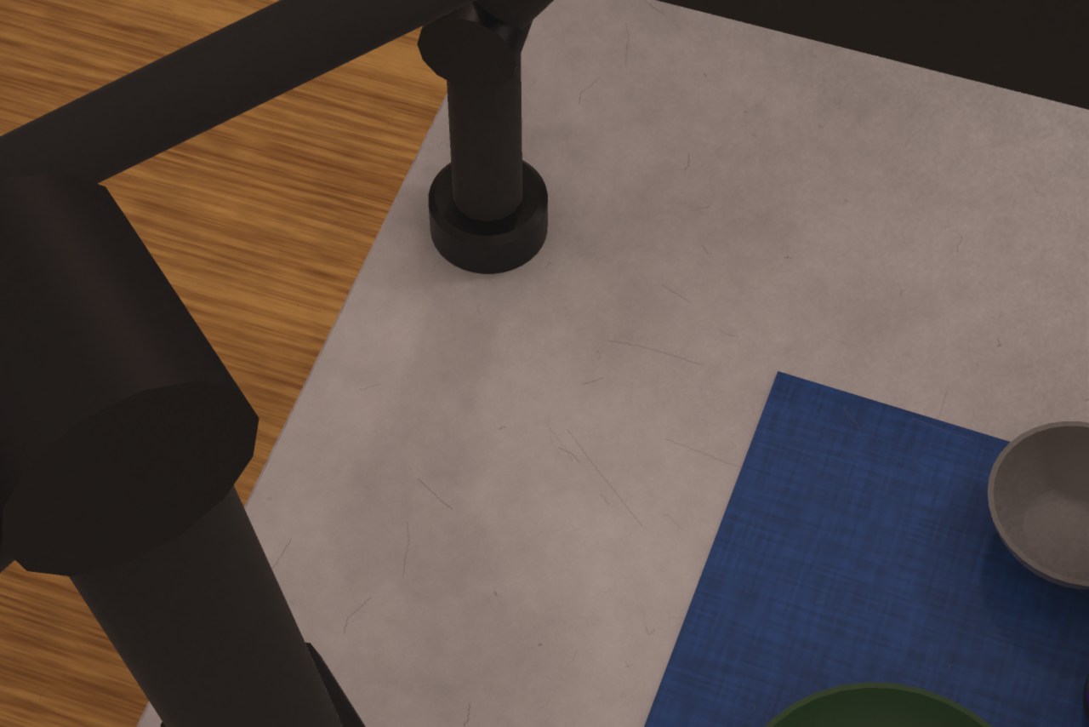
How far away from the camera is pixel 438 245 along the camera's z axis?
1.242m

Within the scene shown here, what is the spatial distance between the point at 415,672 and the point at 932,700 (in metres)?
0.261

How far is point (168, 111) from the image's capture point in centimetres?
100.1

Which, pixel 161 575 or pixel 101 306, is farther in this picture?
pixel 161 575

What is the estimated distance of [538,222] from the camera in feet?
4.023

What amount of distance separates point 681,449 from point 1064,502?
0.680 feet

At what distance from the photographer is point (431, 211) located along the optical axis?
1230 millimetres

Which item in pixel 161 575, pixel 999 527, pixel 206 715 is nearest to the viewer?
pixel 161 575

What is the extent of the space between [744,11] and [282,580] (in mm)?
594

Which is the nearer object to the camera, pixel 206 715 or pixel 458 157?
pixel 206 715

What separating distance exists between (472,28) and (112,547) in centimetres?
50.8

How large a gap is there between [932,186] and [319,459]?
1.318ft

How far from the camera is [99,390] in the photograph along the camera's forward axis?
580 millimetres

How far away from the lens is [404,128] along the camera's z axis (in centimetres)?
219.3

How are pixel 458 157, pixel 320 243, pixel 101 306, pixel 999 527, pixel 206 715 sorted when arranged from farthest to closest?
pixel 320 243, pixel 458 157, pixel 999 527, pixel 206 715, pixel 101 306

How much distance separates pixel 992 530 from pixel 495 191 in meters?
0.328

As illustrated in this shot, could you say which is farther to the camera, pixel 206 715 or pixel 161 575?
pixel 206 715

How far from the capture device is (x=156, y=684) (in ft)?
2.494

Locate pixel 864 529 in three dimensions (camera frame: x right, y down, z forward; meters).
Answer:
(0.171, 0.088, 1.149)

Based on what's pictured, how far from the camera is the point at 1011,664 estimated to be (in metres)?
1.104

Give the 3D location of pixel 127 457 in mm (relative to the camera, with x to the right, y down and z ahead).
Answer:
(-116, 26, 599)

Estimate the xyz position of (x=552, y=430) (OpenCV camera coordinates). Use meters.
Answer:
(0.004, 0.037, 1.185)

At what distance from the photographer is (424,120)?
86.61 inches
